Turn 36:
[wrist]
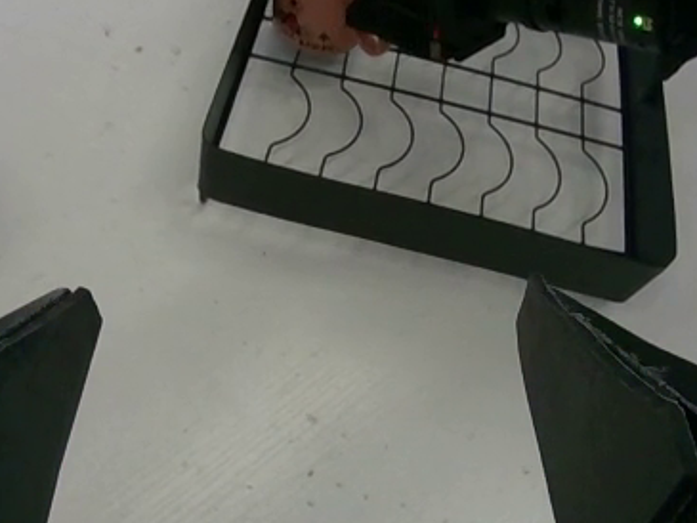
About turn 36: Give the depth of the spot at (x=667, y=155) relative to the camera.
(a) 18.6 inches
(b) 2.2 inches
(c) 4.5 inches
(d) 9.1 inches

(a)

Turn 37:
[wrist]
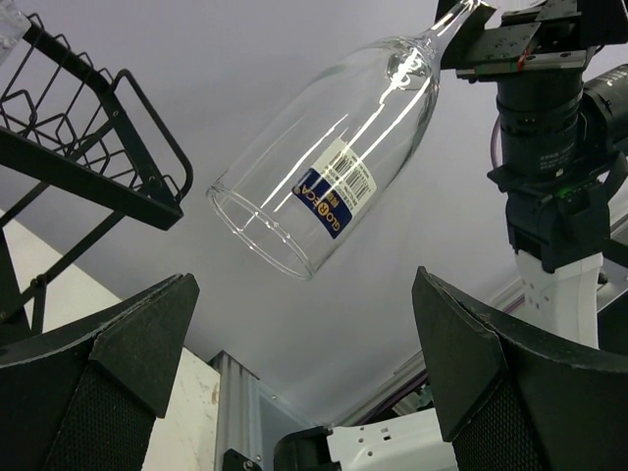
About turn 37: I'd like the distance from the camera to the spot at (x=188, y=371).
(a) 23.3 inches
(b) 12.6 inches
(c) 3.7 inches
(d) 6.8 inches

(a)

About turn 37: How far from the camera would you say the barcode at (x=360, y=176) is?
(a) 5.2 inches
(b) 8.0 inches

(a)

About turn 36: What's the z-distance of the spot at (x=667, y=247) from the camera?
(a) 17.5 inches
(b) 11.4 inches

(a)

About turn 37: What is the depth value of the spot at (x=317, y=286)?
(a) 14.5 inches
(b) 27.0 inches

(b)

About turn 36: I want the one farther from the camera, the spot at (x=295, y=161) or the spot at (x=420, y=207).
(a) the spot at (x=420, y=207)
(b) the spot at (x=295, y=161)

(b)

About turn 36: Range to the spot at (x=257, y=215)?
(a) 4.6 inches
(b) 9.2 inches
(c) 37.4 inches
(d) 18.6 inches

(d)

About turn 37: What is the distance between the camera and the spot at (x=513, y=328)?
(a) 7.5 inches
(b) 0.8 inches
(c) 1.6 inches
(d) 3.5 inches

(d)

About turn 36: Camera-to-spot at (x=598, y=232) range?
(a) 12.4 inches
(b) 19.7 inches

(b)

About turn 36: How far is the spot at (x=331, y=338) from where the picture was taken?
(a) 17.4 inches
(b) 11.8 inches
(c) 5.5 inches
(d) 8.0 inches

(a)

